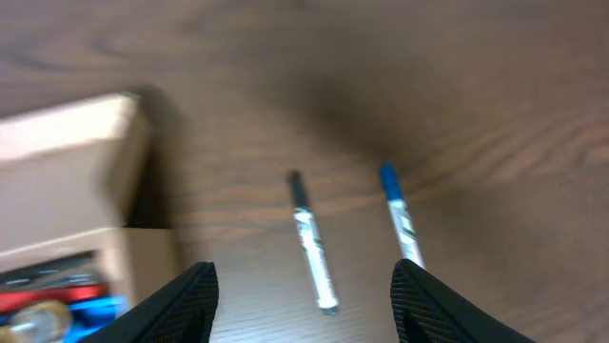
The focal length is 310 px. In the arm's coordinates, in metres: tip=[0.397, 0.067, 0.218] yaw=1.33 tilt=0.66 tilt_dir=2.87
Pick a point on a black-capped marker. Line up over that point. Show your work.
Black-capped marker: at (313, 247)
Spot straight below the gripper: (297, 256)
Offset right in the picture: about 0.016 m
Offset up in the picture: about 0.009 m
Picture right, in the arm's axes = (cos(yaw), sin(yaw)) = (cos(1.33), sin(1.33)) = (0.238, 0.971)
Picture up, in the arm's axes = (-sin(yaw), cos(yaw)) = (-0.971, 0.238)
Move = offset right * picture right + offset up * picture up = 0.016 * (0.238, 0.971) + 0.009 * (-0.971, 0.238) = (-0.005, 0.018) m
Target = tip + move = (0.397, 0.067) + (-0.005, 0.018) = (0.392, 0.085) m
Length of the move = sqrt((-0.005)^2 + 0.018^2) = 0.019 m
Lined up to begin with (within 0.02 m)? 0.019 < 0.02, so yes
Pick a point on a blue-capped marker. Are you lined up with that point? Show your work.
Blue-capped marker: at (400, 218)
Spot straight below the gripper: (297, 256)
Offset right in the picture: about 0.107 m
Offset up in the picture: about 0.039 m
Picture right, in the arm's axes = (cos(yaw), sin(yaw)) = (cos(1.33), sin(1.33)) = (0.238, 0.971)
Picture up, in the arm's axes = (-sin(yaw), cos(yaw)) = (-0.971, 0.238)
Move = offset right * picture right + offset up * picture up = 0.107 * (0.238, 0.971) + 0.039 * (-0.971, 0.238) = (-0.012, 0.113) m
Target = tip + move = (0.397, 0.067) + (-0.012, 0.113) = (0.385, 0.180) m
Length of the move = sqrt((-0.012)^2 + 0.113^2) = 0.114 m
Lined up (within 0.02 m)? 0.114 >= 0.02, so no
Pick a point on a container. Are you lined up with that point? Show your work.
Container: at (67, 153)
Spot straight below the gripper: (297, 256)
Offset right in the picture: about -0.235 m
Offset up in the picture: about 0.098 m
Picture right, in the arm's axes = (cos(yaw), sin(yaw)) = (cos(1.33), sin(1.33)) = (0.238, 0.971)
Picture up, in the arm's axes = (-sin(yaw), cos(yaw)) = (-0.971, 0.238)
Move = offset right * picture right + offset up * picture up = -0.235 * (0.238, 0.971) + 0.098 * (-0.971, 0.238) = (-0.151, -0.205) m
Target = tip + move = (0.397, 0.067) + (-0.151, -0.205) = (0.246, -0.138) m
Length of the move = sqrt((-0.151)^2 + (-0.205)^2) = 0.255 m
Lined up (within 0.02 m)? 0.255 >= 0.02, so no
